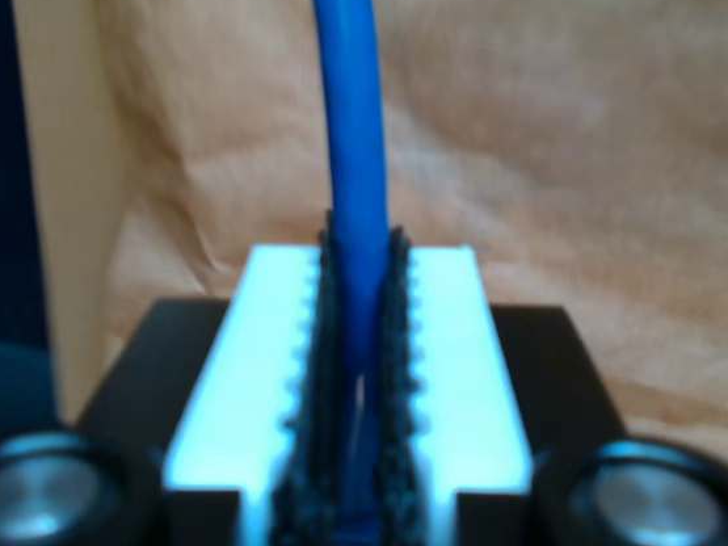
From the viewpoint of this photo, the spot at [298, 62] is 259 millimetres away.
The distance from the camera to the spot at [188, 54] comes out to 265 millimetres.
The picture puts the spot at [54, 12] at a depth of 276 millimetres.
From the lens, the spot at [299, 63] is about 259 millimetres away.
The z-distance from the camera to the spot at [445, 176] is 267 millimetres.
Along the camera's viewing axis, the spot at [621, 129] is 247 millimetres out.
